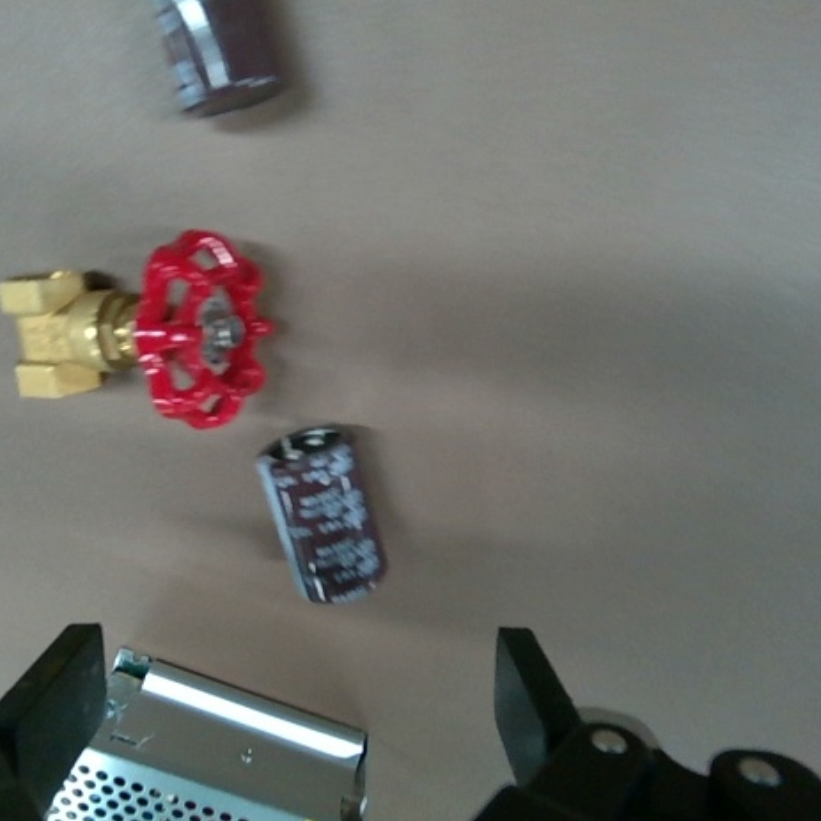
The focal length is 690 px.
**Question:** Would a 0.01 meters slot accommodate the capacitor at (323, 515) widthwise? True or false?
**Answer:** false

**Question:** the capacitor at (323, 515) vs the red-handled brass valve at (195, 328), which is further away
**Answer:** the capacitor

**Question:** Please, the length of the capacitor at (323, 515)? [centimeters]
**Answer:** 5.3 centimeters

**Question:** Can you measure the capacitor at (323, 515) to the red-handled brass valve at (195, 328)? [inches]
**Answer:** 2.7 inches

